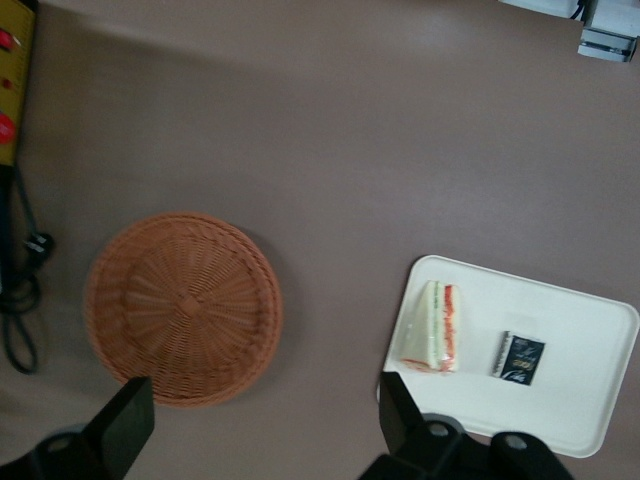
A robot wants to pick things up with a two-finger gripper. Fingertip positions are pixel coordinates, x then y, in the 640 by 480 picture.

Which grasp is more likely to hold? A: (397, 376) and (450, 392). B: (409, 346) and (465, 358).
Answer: B

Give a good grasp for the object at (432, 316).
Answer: [[409, 345], [467, 337]]

